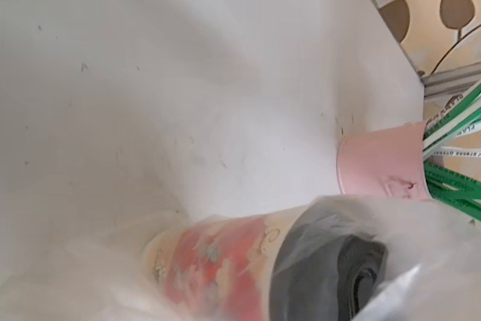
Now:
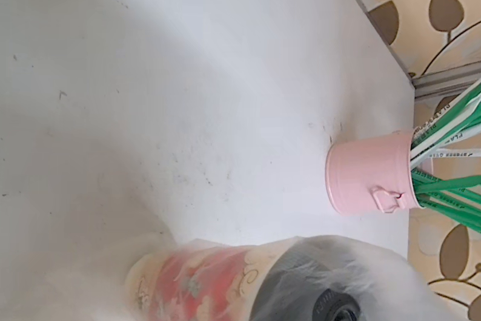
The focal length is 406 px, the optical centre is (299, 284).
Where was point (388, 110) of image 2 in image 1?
[398, 105]
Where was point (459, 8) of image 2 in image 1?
[470, 5]
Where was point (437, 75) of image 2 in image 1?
[447, 74]
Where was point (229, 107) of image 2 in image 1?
[245, 91]
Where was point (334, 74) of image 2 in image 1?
[346, 67]
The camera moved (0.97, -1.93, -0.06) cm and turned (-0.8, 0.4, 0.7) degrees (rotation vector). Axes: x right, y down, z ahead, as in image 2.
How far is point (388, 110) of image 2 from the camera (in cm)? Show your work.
Same point in image 1: (398, 105)
Lens distortion: small, but non-square pixels can throw off triangulation
Depth ≈ 70.5 cm
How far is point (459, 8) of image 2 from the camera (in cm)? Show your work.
Same point in image 1: (470, 5)
Lens distortion: small, but non-square pixels can throw off triangulation
Depth ≈ 64.9 cm
